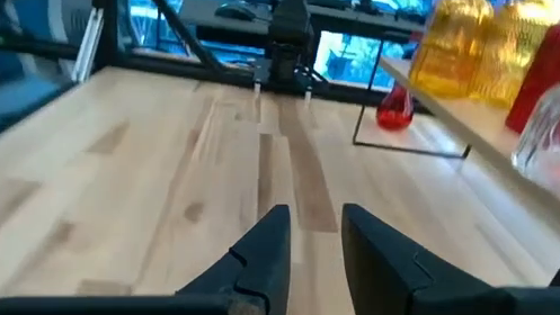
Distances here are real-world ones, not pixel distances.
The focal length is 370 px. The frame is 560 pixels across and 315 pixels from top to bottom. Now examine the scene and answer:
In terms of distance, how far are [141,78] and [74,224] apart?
0.451 m

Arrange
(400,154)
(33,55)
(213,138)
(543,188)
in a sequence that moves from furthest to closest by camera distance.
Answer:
(33,55), (400,154), (213,138), (543,188)

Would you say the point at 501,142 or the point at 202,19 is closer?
the point at 501,142

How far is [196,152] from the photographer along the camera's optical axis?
1.615 ft

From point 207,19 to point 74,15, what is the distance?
807 mm

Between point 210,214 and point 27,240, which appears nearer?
point 27,240

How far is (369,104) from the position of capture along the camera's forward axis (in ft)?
2.603

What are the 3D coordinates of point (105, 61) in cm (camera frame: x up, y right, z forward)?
(19.4, -35.3, 73.8)

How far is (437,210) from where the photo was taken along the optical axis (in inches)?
18.25

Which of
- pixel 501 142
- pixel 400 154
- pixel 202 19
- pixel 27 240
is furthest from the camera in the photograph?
pixel 202 19

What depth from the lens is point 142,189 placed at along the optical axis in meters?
0.397

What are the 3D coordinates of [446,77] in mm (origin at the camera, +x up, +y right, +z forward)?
(82, 169, 370)

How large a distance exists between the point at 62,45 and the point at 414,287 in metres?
0.878

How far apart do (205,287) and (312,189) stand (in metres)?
0.400

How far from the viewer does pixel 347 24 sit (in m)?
1.129

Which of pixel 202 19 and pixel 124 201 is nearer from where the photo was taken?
pixel 124 201

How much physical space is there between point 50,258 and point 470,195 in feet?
1.664

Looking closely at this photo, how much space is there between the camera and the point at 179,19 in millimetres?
715

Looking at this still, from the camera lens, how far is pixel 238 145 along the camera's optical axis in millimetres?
530

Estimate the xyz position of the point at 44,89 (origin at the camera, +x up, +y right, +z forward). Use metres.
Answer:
(0.109, -0.378, 0.586)

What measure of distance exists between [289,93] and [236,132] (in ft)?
0.809

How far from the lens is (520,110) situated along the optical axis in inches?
12.13

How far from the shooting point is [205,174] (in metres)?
0.444
